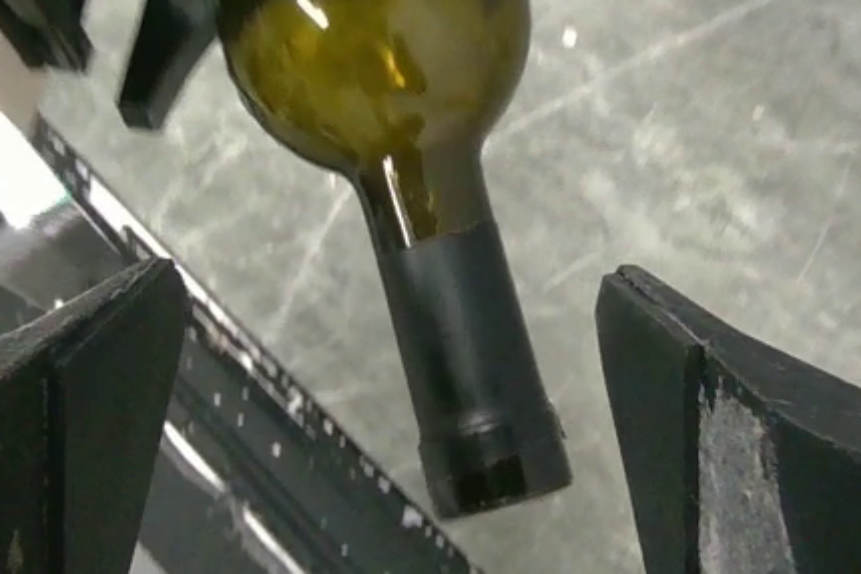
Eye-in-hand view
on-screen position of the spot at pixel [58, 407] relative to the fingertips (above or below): below
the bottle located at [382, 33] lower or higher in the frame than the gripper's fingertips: higher
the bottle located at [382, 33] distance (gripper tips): 5.9 centimetres
